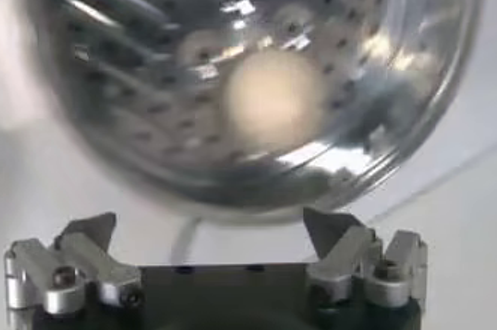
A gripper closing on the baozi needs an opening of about 7 cm.
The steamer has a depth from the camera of 36 cm.
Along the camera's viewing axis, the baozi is 35 cm out.
